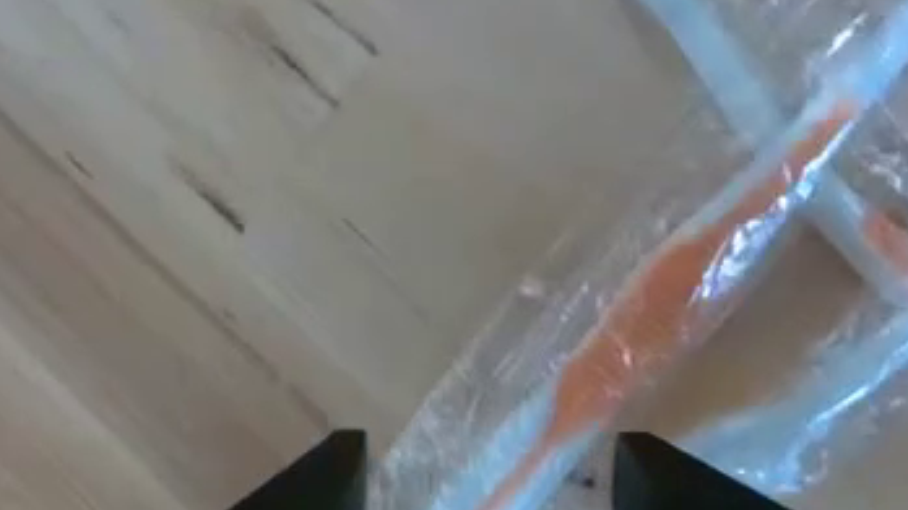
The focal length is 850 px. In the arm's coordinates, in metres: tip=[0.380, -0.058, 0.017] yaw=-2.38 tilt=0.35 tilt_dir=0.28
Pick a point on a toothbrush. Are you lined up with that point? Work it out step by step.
Toothbrush: pixel (675, 303)
Going straight down, the gripper lands at: (527, 409)
Gap right in the picture ≈ 0.021 m
Gap up in the picture ≈ 0.018 m
Picture right, in the arm's axes = (cos(yaw), sin(yaw)) = (cos(-2.38), sin(-2.38)) = (-0.724, -0.690)
Picture up, in the arm's axes = (-sin(yaw), cos(yaw)) = (0.690, -0.724)
Move = gap right × picture right + gap up × picture up = 0.021 × (-0.724, -0.690) + 0.018 × (0.690, -0.724) = (-0.003, -0.028) m
Goal = tip + move = (0.380, -0.058) + (-0.003, -0.028) = (0.377, -0.086) m
Distance to move = √((-0.003)² + (-0.028)²) = 0.028 m
Lined up (within 0.02 m)? 0.028 ≥ 0.02, so no
